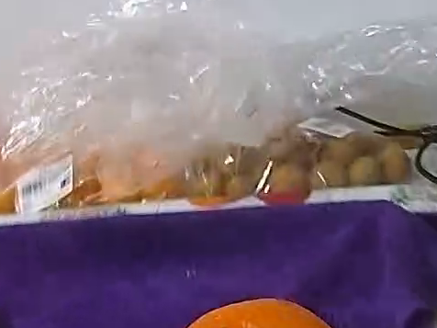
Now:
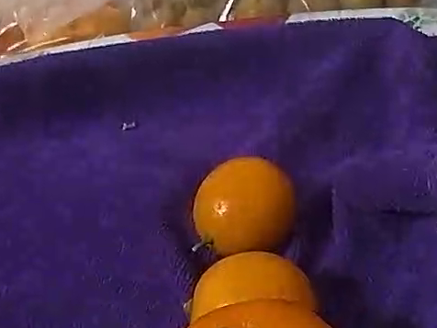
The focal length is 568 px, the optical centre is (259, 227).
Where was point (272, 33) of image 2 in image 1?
[297, 210]
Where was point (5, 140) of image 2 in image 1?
[92, 275]
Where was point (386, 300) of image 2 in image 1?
out of view
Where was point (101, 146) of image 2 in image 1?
[170, 287]
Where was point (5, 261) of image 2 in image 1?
out of view
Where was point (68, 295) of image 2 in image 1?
out of view
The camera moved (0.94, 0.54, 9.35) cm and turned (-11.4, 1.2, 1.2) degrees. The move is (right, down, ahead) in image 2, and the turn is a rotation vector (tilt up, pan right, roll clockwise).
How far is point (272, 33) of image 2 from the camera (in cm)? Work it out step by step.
Match in image 1: (297, 210)
Lens distortion: too large to triangulate
Depth ≈ 22.6 cm
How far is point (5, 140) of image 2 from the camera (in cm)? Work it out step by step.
Match in image 1: (92, 275)
Lens distortion: too large to triangulate
Depth ≈ 25.8 cm
